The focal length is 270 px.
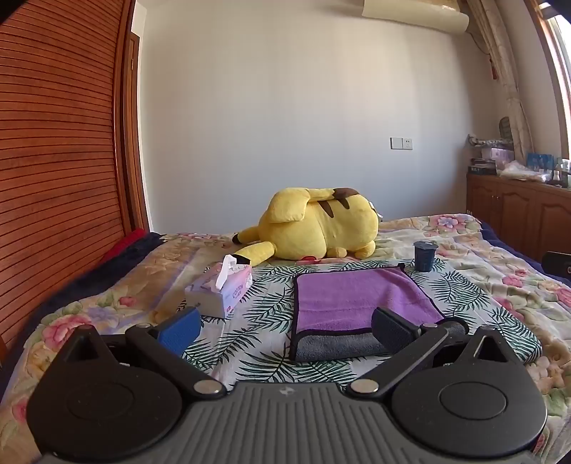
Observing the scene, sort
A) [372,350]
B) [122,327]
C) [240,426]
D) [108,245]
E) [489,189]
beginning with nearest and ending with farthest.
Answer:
[240,426] < [372,350] < [122,327] < [108,245] < [489,189]

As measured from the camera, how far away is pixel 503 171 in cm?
120.8

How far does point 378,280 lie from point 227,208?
140.9cm

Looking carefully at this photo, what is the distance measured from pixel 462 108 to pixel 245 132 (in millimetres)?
1630

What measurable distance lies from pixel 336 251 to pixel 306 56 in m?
1.450

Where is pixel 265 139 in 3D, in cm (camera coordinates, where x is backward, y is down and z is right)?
(-164.1, -70.5, -15.0)

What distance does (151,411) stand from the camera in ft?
0.158

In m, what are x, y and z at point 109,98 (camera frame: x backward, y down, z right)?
(-0.676, -0.533, -0.638)

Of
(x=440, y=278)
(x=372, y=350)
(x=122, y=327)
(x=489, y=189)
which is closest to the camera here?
(x=372, y=350)

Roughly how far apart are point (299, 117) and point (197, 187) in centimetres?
84.8

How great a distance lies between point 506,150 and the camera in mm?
1292

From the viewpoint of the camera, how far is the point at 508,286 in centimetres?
49.3

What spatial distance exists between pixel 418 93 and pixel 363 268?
1.593 meters

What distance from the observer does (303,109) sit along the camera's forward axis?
1.571m

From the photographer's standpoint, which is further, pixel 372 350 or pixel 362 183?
pixel 362 183

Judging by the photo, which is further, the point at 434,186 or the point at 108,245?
the point at 434,186

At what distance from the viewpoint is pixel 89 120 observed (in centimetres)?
58.9

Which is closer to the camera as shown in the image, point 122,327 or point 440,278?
point 122,327

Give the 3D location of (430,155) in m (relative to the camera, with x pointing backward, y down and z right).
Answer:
(-1.617, -0.655, 1.017)

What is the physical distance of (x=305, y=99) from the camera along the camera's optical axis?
1549mm

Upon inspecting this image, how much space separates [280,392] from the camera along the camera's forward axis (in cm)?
6.1

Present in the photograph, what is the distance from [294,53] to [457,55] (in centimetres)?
130.4

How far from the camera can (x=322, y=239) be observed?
784mm
